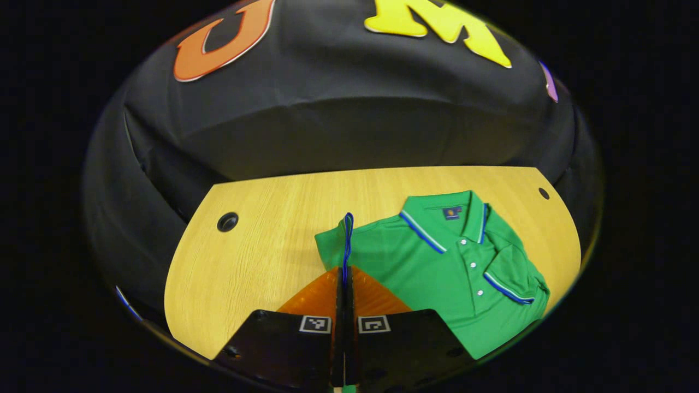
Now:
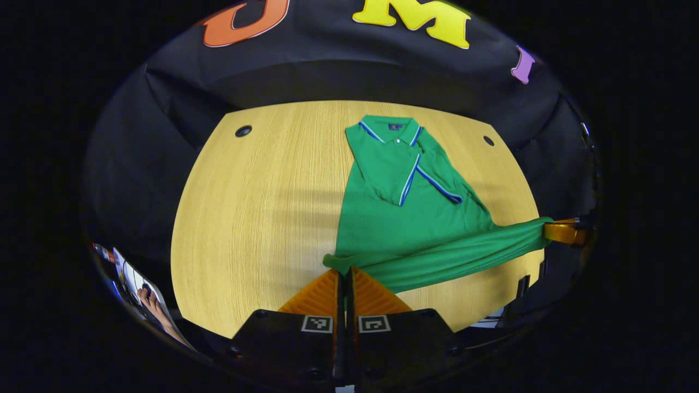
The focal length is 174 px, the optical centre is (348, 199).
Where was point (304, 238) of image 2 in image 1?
hidden
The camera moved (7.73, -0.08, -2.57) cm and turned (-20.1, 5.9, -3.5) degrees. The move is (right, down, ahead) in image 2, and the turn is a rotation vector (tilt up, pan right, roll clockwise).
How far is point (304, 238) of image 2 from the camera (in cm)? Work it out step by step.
Match in image 1: hidden, so can't triangulate
Depth: about 24.5 cm
